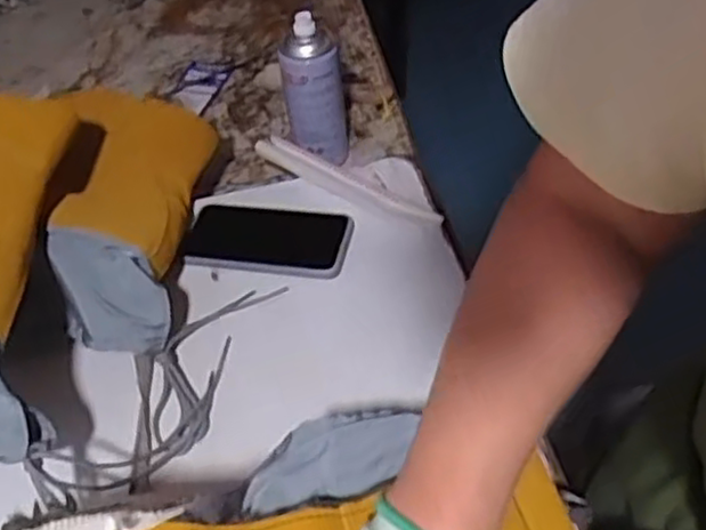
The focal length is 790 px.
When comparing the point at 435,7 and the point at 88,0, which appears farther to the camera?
the point at 435,7

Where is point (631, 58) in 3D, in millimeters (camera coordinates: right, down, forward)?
(107, -80, 309)

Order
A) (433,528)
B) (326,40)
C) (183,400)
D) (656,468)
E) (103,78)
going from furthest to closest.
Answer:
(103,78), (326,40), (183,400), (656,468), (433,528)

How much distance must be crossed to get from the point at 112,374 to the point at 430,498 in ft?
1.184

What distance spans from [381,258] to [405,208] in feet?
0.179

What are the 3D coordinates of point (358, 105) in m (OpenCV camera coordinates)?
(0.007, -0.202, 1.005)

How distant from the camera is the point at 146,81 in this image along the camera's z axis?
1105 mm

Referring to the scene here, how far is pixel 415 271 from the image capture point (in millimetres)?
762

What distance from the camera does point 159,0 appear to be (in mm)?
1229

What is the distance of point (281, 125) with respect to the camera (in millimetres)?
1006

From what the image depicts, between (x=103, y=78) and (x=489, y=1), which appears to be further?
(x=489, y=1)

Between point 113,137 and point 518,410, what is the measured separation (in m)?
0.560

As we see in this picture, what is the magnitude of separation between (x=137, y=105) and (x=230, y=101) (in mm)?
221

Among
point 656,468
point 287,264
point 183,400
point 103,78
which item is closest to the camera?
point 656,468

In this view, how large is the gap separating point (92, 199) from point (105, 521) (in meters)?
0.418

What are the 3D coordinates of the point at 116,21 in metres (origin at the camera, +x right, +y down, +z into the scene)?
(-0.366, -0.378, 1.220)

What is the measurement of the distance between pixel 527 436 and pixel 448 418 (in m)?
0.038

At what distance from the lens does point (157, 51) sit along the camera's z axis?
1143mm

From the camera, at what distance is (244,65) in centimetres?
108.9

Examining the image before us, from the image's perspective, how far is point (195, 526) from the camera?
406 mm

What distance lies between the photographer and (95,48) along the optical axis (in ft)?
3.902

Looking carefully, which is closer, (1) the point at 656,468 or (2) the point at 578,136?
(2) the point at 578,136

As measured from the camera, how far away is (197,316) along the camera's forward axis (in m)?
0.733
